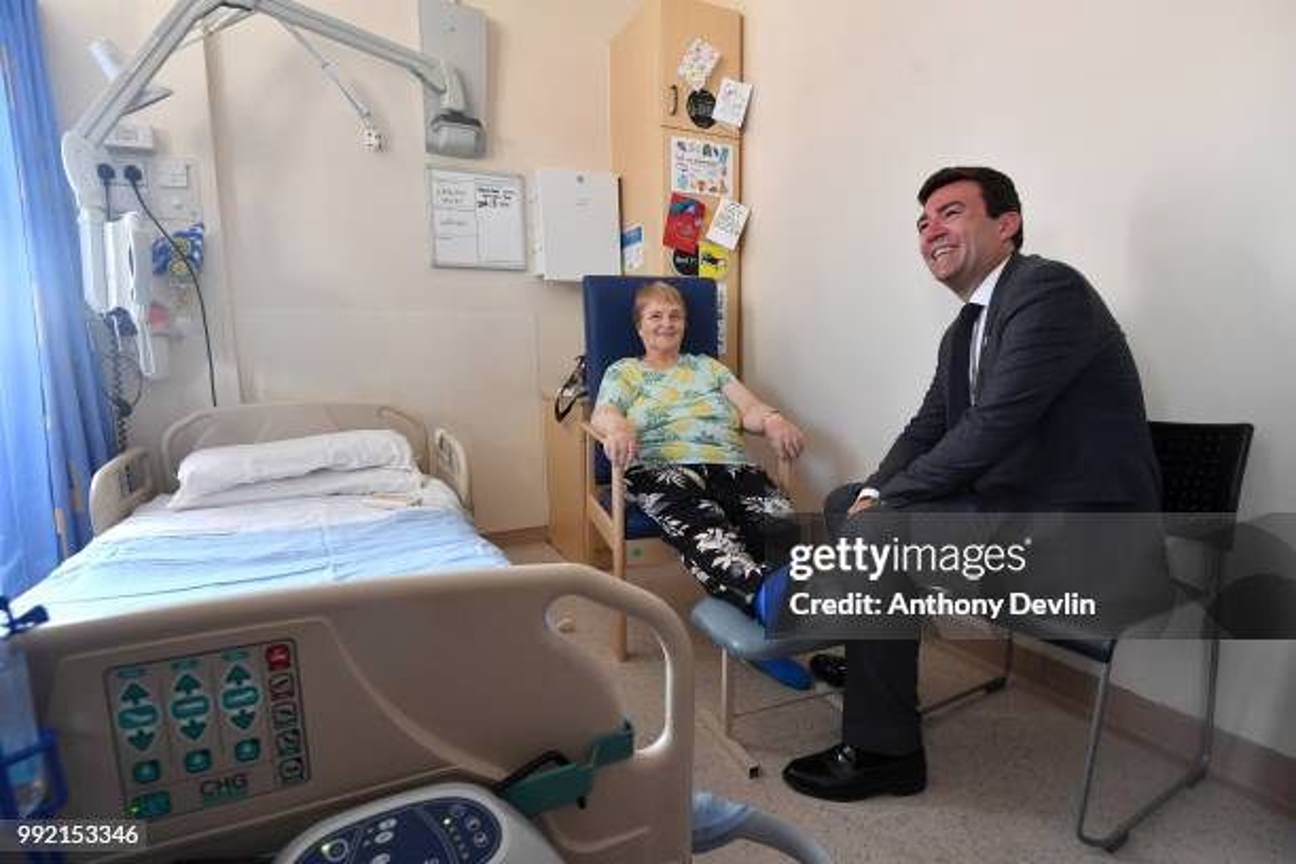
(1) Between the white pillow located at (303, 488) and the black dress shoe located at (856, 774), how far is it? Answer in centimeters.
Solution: Roughly 171.9 centimeters in a straight line.
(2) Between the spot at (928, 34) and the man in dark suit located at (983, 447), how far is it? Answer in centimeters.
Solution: Roughly 127.3 centimeters in a straight line.
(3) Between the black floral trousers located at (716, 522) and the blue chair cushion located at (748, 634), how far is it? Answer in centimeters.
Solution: Roughly 38.9 centimeters in a straight line.
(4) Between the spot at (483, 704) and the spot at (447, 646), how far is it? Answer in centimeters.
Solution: Roughly 8.1 centimeters in a straight line.
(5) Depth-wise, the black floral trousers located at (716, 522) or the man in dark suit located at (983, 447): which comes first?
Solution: The man in dark suit, by the look of it.
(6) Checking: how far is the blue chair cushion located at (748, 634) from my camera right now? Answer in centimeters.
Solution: 162.1 centimeters.
